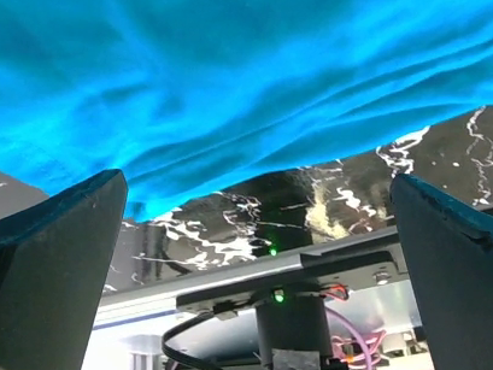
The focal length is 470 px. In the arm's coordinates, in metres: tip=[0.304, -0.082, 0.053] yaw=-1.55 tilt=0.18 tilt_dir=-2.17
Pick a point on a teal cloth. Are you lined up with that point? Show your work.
Teal cloth: pixel (195, 10)
Spot straight below the gripper: (245, 101)
Offset right in the image ~ -0.013 m
Offset up in the image ~ 0.037 m
Image right, in the arm's axes = (cos(yaw), sin(yaw)) = (cos(-1.55), sin(-1.55)) = (0.021, -1.000)
Image up, in the arm's axes = (-sin(yaw), cos(yaw)) = (1.000, 0.021)
Move = offset right * image right + offset up * image up = -0.013 * (0.021, -1.000) + 0.037 * (1.000, 0.021) = (0.037, 0.014) m
Goal = tip + move = (0.304, -0.082) + (0.037, 0.014) = (0.341, -0.068) m
Distance to move = sqrt(0.037**2 + 0.014**2) = 0.040 m
Lined up (within 0.02 m)? 0.040 >= 0.02, so no
